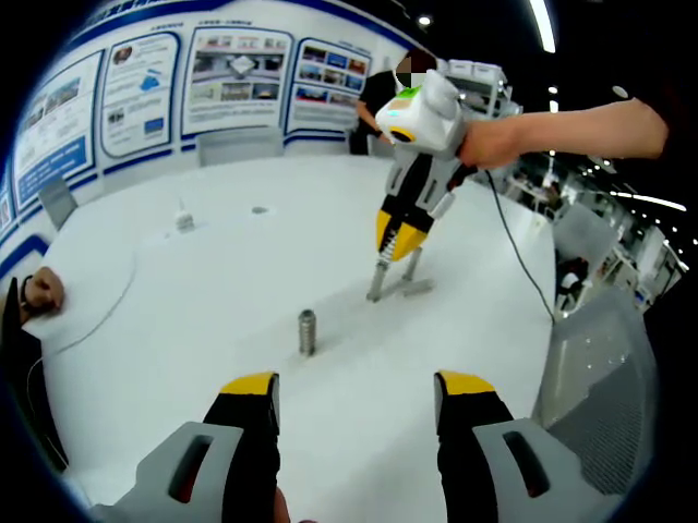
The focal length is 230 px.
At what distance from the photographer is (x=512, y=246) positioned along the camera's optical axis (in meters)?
0.56

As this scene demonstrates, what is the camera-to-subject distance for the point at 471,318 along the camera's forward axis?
0.30m

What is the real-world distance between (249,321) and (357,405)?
0.481ft

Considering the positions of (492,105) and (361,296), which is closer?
(361,296)

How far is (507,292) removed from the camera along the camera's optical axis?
0.37m

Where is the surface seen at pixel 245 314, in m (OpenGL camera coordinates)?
(-0.124, -0.055, -0.244)

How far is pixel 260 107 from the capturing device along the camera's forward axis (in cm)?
158.7

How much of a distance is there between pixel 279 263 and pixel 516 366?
0.37 m

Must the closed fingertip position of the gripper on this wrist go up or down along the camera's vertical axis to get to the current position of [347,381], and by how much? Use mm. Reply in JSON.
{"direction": "down", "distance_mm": 51}

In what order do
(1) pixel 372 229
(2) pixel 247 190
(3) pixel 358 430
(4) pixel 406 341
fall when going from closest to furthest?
(3) pixel 358 430 → (4) pixel 406 341 → (1) pixel 372 229 → (2) pixel 247 190

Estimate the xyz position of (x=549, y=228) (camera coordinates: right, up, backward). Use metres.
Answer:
(1.133, 0.222, -0.971)

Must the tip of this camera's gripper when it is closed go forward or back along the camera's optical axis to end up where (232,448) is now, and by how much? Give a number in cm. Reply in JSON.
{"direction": "back", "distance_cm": 7.3}

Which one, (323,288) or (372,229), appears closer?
(323,288)

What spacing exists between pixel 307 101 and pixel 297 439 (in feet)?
8.14

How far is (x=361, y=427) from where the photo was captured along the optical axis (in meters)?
0.17

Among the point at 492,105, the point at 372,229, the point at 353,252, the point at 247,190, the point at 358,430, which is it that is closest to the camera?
the point at 358,430

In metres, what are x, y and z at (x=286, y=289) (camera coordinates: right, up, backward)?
(-0.087, -0.029, -0.290)

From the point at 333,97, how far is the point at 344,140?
544 millimetres

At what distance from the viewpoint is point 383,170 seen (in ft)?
3.33

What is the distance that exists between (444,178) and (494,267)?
33.0 cm

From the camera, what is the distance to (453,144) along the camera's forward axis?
180 mm

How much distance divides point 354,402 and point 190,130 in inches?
83.64

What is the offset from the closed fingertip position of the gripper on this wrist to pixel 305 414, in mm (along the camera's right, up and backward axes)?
(-44, -69, -52)

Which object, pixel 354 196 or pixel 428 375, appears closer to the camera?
pixel 428 375

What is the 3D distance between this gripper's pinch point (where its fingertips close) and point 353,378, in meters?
0.10

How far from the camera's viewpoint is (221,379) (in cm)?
17.4

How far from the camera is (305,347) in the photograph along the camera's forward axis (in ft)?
0.69
